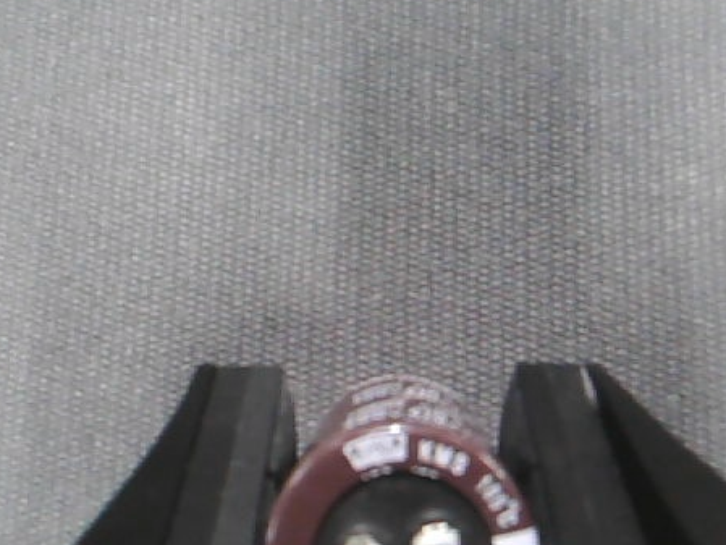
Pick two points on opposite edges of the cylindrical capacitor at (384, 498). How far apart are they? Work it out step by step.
Physical size ≈ 2.6 cm
Opposite edges: (278, 498), (523, 498)
Apparent size = 523 - 278 = 245 px
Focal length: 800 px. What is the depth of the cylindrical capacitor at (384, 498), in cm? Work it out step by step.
Depth = focal length · physical size / apparent size = 800 · 2.6 / 245 = 8.5 cm
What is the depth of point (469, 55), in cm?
16.2
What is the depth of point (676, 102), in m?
0.159
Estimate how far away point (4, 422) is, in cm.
15.9
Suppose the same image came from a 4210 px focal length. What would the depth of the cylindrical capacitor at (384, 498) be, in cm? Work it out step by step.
Depth = focal length · physical size / apparent size = 4210 · 2.6 / 245 = 44.7 cm
